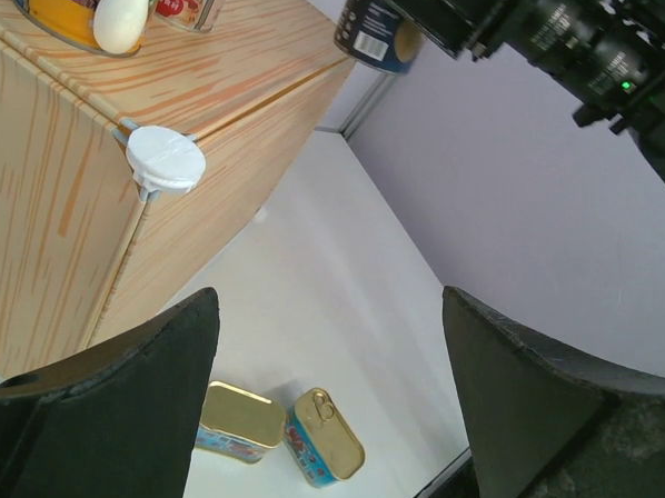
Give me the depth of the spot at pixel (128, 230). Reply in plain English.
Around 9.3 inches.

Which is the far one, the spot at pixel (246, 127) or the spot at pixel (440, 360)? Reply in plain English.
The spot at pixel (440, 360) is deeper.

Please verify whether the lens is less than 30 inches from the spot at pixel (267, 52). Return a boolean.
True

the spot at pixel (476, 215) further than 70 inches from cam
Return a boolean.
False

Quick one: depth of the spot at pixel (122, 262)? Reply in plain English.
I'd say 10.1 inches.

Length of the straight line joining the spot at pixel (306, 36) and the spot at pixel (476, 215)? Reply in plain English.
It comes to 23.1 inches.

Quick one: depth of the spot at pixel (306, 36)? Reply in plain English.
17.3 inches, roughly.

